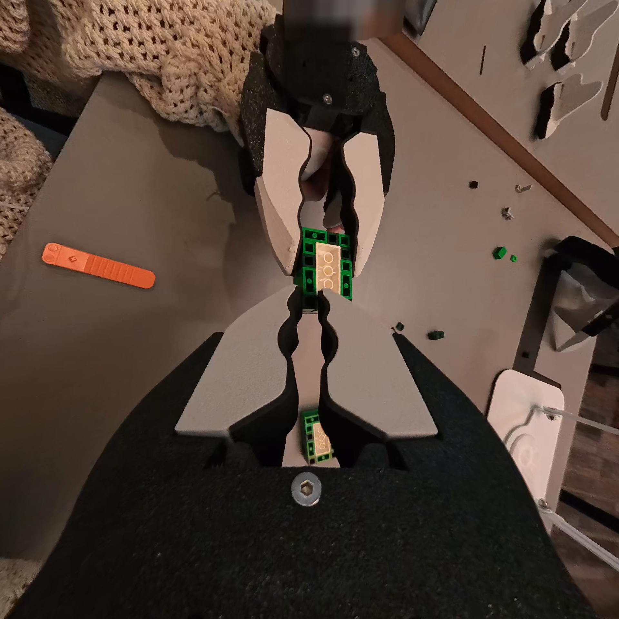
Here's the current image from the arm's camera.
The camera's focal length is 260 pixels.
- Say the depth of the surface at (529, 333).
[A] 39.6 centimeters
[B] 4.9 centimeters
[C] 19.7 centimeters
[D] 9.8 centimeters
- [A]
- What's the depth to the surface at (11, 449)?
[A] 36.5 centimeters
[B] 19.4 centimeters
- [B]
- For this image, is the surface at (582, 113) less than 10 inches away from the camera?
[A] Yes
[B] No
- [B]
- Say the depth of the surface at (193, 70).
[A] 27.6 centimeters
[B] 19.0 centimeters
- [B]
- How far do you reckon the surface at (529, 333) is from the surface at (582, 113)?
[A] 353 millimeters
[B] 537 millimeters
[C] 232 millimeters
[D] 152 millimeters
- [A]
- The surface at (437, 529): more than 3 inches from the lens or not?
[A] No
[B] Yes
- [A]
